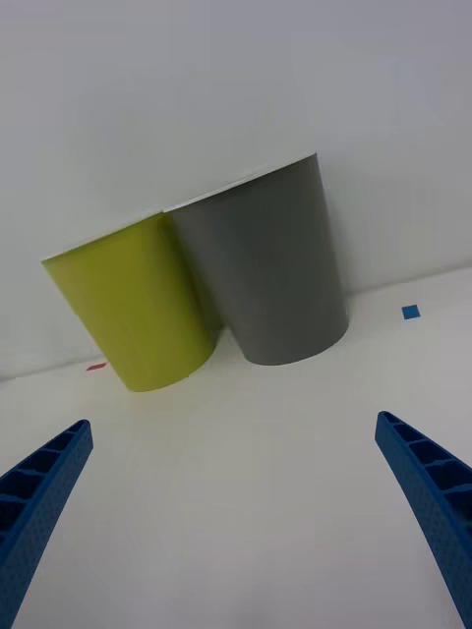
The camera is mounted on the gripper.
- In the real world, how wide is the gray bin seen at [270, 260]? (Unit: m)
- 0.157m
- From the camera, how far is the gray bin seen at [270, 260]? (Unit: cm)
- 43.3cm
